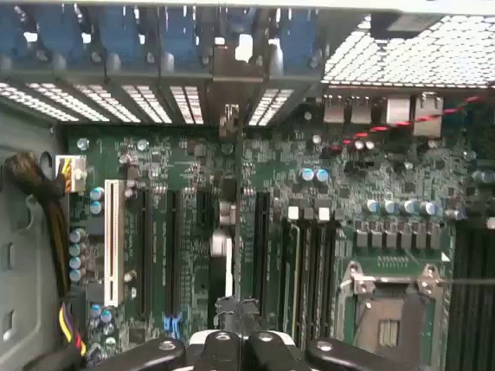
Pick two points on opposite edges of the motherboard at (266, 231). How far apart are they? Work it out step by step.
Actual span ≈ 27.5 cm
Endpoints: (70, 225), (456, 238)
Span in pixels = √((456 - 70)² + (238 - 225)²) = 386 px
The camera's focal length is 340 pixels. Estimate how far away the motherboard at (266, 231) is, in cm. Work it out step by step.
Depth = focal length × actual span / span in pixels = 340 × 27.5 / 386 = 24.2 cm
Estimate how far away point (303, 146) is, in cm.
23.7
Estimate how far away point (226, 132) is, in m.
0.201
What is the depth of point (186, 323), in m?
0.245
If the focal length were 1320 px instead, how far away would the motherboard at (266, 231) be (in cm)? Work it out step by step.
Depth = focal length × actual span / span in pixels = 1320 × 27.5 / 386 = 94.0 cm
